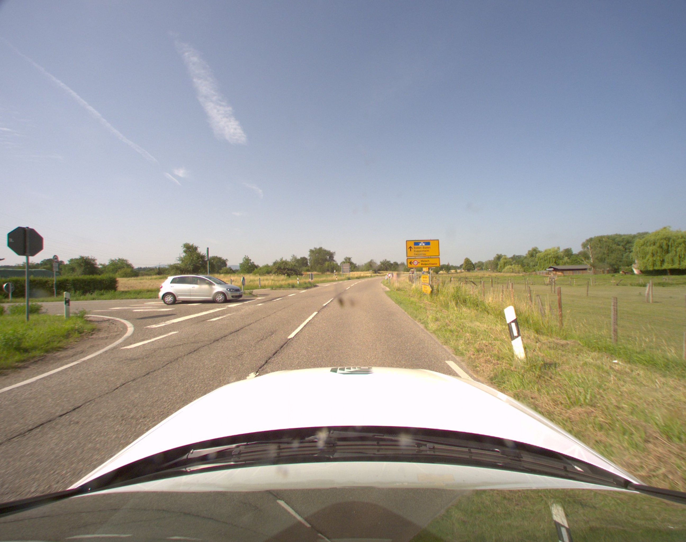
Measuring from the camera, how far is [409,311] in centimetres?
950

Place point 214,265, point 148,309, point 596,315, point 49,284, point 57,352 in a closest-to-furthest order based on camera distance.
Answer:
point 57,352
point 148,309
point 596,315
point 49,284
point 214,265

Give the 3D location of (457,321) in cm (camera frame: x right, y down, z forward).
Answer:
(338, 156, 789)

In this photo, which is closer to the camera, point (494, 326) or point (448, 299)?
point (494, 326)

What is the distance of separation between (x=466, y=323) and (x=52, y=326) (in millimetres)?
12133

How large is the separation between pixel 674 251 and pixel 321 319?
10013 centimetres

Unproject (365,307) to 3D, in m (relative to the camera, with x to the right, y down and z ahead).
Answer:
(0.80, 1.68, 11.61)

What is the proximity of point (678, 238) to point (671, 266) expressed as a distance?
6973 mm

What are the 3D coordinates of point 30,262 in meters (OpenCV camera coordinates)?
(-10.14, -0.22, 8.19)

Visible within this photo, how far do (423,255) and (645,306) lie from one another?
14541mm

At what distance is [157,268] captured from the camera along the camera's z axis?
7048cm

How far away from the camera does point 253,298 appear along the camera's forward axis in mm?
16969

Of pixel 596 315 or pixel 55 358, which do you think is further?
pixel 596 315

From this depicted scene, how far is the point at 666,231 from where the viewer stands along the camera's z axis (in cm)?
6752

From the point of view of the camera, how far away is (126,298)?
53.2 ft

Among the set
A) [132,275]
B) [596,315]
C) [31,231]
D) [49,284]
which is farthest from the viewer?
[132,275]

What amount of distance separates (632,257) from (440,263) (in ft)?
313

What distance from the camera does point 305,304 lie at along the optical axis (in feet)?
42.4

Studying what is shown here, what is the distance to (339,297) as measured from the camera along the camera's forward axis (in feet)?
55.5

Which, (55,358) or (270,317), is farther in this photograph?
(270,317)

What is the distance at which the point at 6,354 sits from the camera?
189 inches

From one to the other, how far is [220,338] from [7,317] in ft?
34.1

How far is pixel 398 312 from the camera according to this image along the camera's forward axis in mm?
9908
